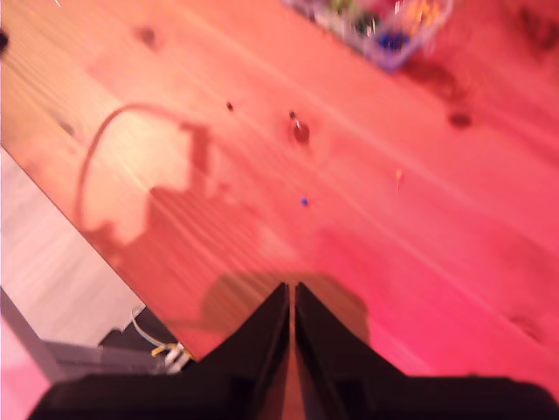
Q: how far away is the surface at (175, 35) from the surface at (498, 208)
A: I'd say 26.8 centimetres.
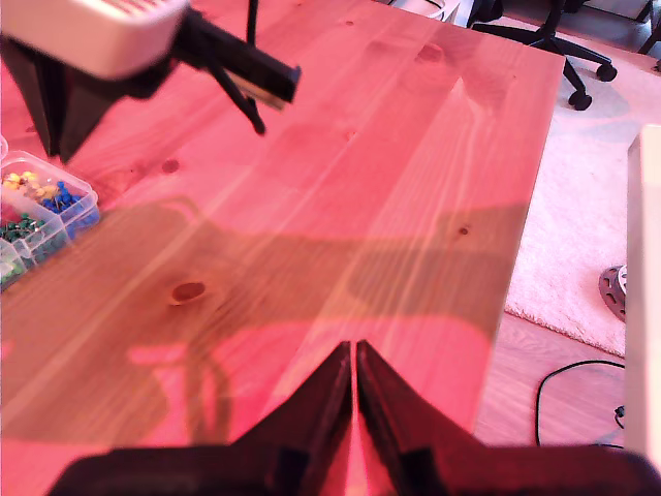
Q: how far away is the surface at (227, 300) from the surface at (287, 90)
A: I'd say 10.6 centimetres.
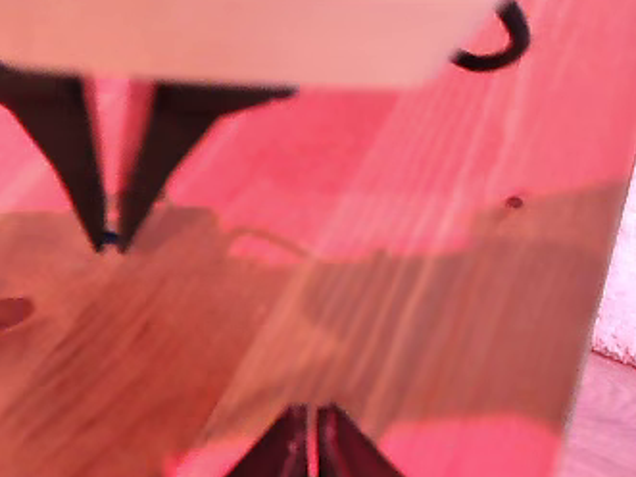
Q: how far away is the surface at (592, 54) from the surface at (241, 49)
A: I'd say 29.2 centimetres.
